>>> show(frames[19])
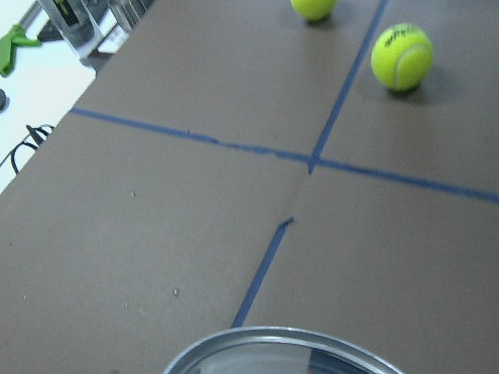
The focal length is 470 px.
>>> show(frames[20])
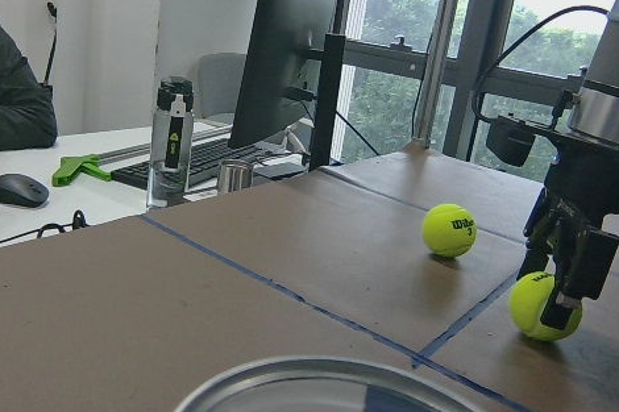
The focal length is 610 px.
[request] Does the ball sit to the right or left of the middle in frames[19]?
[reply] right
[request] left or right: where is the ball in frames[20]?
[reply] right
